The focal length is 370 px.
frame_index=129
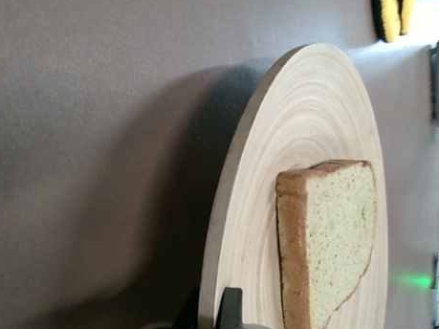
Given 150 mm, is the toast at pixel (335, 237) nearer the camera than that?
no
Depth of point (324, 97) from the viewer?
256 mm
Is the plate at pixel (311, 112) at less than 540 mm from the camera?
yes
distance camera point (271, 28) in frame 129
265 mm
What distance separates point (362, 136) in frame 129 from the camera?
318 mm
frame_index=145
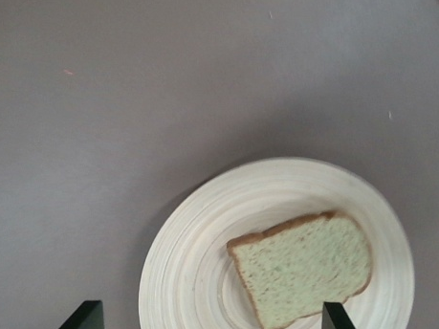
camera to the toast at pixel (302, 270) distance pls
397 mm
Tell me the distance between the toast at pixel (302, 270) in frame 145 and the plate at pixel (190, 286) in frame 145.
124 mm
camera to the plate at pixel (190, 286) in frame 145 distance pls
400 mm
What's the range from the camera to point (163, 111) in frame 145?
398 mm
